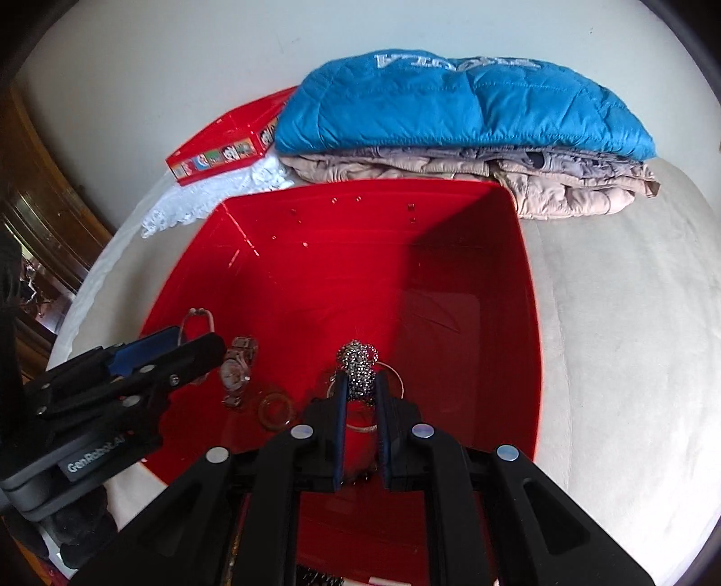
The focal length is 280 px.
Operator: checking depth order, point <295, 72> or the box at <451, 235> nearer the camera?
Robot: box at <451, 235>
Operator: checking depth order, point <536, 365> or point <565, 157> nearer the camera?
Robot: point <536, 365>
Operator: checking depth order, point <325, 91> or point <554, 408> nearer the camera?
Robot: point <554, 408>
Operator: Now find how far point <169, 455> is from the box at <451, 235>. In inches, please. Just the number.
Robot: 11.3
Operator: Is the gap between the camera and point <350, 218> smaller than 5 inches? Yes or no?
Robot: no
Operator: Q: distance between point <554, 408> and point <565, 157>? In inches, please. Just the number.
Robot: 9.6
